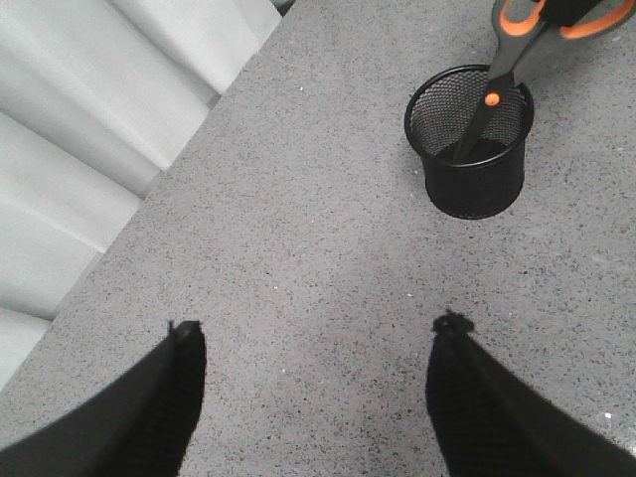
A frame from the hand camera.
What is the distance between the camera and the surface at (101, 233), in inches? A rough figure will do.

It's about 20 in away.

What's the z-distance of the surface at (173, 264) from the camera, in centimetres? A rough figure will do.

Estimated at 50 cm.

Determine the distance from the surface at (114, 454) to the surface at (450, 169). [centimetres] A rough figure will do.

Estimated: 32 cm.

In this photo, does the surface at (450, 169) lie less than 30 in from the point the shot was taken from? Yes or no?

Yes.

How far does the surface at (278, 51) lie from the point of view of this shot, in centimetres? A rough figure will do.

The surface at (278, 51) sits about 59 cm away.

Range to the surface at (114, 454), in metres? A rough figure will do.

I'd say 0.07 m.

